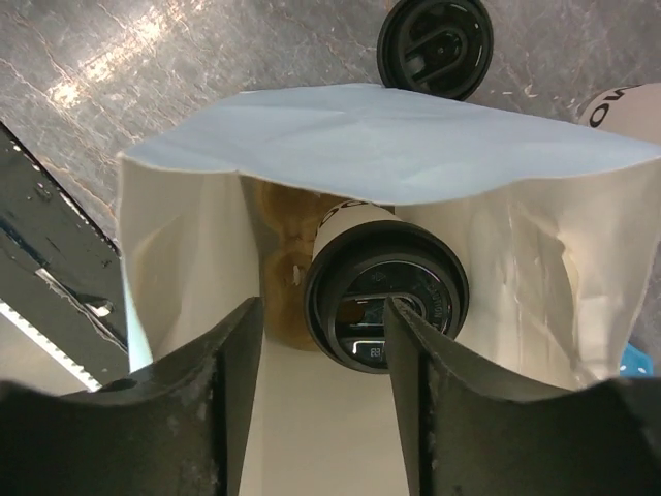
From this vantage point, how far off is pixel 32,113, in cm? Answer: Approximately 30.7 cm.
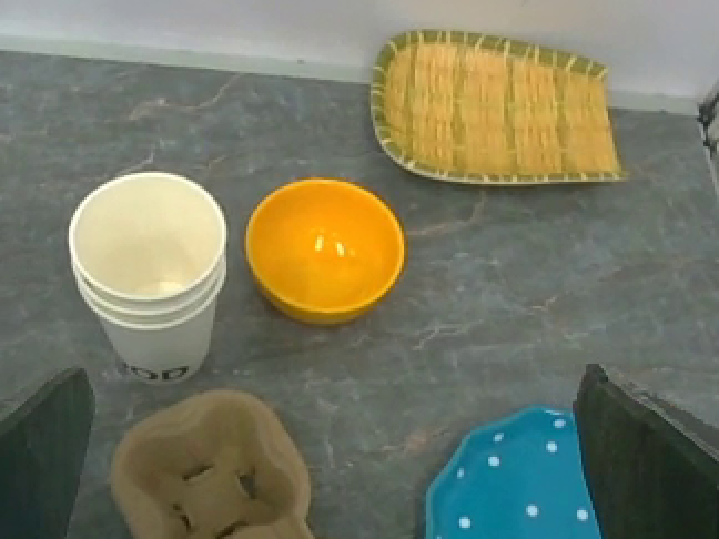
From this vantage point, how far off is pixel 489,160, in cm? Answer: Approximately 72.8 cm.
